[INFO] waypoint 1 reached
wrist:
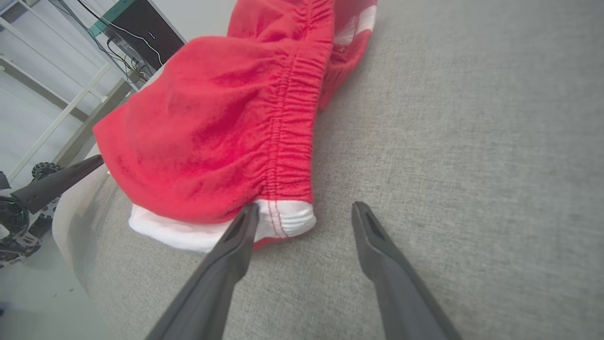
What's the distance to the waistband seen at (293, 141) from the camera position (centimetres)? 10.4cm
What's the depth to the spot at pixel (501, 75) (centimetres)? 10.5cm
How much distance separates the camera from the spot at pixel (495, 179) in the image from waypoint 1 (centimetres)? 8.8cm
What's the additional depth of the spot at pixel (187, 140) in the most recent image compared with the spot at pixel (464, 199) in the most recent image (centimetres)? 2.5cm
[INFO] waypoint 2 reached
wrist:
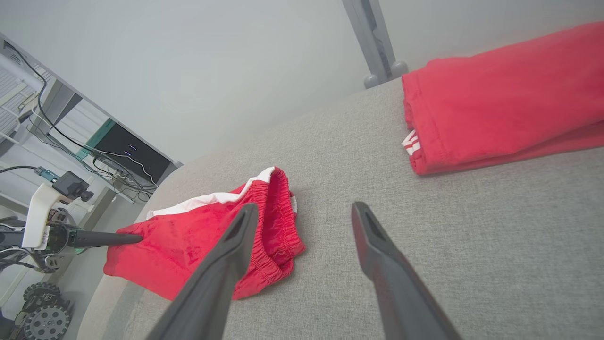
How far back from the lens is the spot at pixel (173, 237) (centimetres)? 31.7cm
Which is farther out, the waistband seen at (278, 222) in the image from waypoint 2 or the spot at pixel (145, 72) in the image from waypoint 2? The spot at pixel (145, 72) in the image from waypoint 2
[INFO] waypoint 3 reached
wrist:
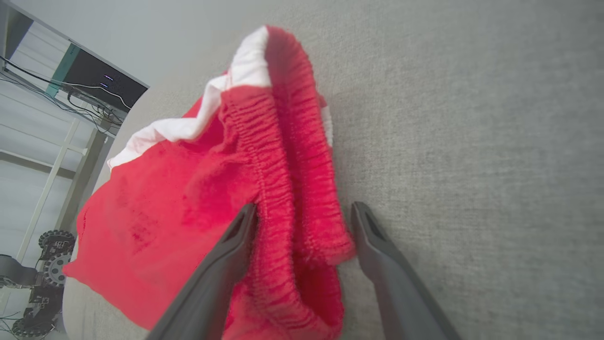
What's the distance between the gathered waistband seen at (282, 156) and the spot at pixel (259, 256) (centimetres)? 4.2cm
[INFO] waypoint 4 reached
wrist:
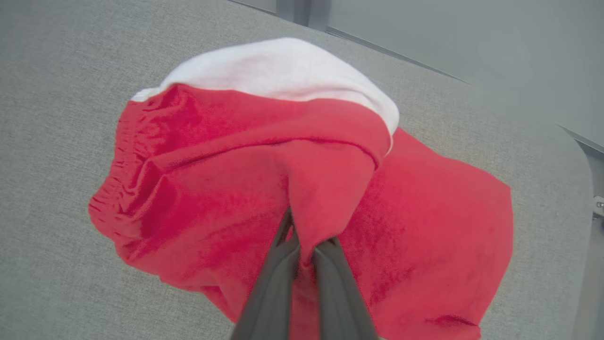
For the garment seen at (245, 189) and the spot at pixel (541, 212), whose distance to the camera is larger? The spot at pixel (541, 212)
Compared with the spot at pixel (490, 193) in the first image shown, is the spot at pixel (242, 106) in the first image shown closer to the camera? No
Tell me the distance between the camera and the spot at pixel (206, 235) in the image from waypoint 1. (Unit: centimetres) 11.8cm
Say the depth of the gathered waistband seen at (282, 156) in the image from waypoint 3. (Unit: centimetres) 9.5cm
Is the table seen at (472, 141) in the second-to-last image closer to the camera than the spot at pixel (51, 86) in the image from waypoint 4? Yes
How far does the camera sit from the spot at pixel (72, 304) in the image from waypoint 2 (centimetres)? 138.2cm
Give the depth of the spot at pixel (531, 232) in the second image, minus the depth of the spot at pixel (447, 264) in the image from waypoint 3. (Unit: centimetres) 7.3cm
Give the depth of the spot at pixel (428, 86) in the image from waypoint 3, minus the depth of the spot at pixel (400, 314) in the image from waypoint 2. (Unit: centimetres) 4.0cm
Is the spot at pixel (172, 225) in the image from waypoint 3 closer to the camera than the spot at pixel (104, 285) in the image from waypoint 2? Yes
